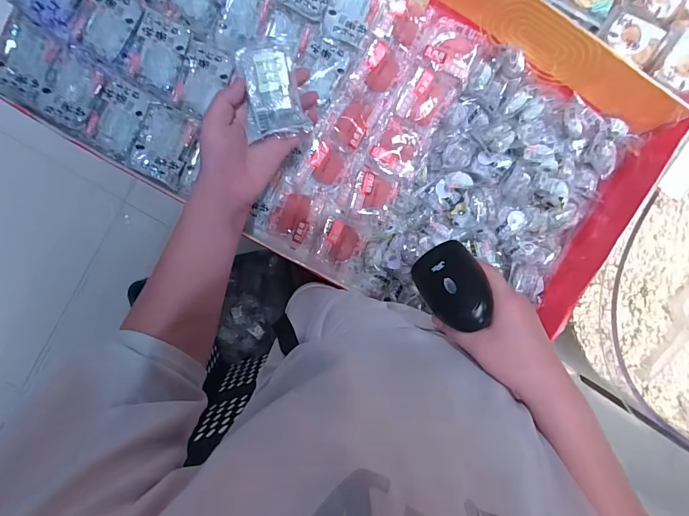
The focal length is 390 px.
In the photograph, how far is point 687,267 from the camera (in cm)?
70.7

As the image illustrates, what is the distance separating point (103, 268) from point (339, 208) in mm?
1291

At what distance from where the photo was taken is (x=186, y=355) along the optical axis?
1.256 ft

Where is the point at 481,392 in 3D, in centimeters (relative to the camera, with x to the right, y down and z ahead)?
(11.8, 11.7, 33.6)

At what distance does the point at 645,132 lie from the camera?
1.867ft

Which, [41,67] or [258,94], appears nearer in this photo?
[258,94]

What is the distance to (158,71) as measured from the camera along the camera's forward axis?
0.52 metres

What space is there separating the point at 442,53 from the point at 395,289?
35.1 cm

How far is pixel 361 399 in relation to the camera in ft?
0.94

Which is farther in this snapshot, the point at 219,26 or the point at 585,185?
the point at 585,185

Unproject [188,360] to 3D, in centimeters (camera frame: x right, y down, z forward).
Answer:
(-15.3, 10.1, 38.3)

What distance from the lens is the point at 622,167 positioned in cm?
58.8

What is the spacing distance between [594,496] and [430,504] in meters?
0.20

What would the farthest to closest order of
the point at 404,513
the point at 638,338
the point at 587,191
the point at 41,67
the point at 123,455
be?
the point at 638,338 > the point at 587,191 > the point at 41,67 > the point at 123,455 > the point at 404,513

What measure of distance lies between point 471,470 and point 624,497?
18.9cm

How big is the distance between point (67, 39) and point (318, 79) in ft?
1.09

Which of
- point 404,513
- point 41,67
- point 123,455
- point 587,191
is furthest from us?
point 587,191

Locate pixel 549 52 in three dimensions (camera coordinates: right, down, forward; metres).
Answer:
(0.284, -0.285, 0.537)

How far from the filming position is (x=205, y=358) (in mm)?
410

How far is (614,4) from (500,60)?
17.8 cm

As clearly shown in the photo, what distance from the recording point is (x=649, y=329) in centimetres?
69.4

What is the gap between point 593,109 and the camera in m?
0.57
